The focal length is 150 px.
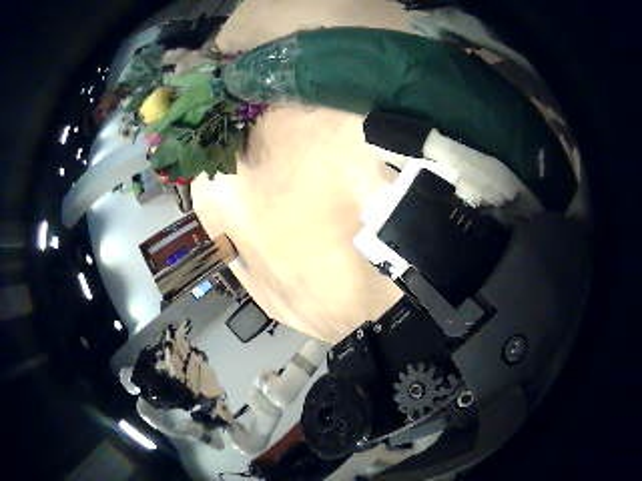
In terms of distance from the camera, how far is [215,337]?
6.262ft

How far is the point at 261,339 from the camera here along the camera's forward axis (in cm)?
199.2

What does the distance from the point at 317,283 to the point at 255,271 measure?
11.10 inches

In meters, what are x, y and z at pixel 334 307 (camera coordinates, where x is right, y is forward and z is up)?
(0.034, 0.280, -0.138)

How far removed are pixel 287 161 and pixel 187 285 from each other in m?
0.46

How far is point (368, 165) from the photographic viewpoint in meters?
0.12

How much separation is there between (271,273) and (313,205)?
26.6cm

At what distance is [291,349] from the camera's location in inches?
74.15

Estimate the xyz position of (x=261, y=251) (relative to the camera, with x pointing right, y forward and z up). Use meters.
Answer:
(-0.132, 0.354, -0.035)

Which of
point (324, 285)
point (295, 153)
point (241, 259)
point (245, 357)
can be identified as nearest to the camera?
point (295, 153)

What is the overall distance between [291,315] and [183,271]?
14.56 inches

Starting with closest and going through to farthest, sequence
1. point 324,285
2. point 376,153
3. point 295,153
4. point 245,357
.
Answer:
point 376,153 < point 295,153 < point 324,285 < point 245,357

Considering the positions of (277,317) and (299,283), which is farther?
(277,317)

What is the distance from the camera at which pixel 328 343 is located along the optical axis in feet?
1.58

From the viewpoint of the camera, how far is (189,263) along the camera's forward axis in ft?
1.18

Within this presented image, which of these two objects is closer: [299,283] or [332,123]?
[332,123]

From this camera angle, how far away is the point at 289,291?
37.3 cm

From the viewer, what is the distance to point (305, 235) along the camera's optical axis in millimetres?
223

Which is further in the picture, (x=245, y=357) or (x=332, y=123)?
(x=245, y=357)

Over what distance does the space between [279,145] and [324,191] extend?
0.269 ft

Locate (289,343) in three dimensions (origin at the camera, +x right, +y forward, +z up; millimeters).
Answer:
(-401, 1965, -1597)

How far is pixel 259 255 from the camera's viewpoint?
375 mm

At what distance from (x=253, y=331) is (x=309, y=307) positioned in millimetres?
1865
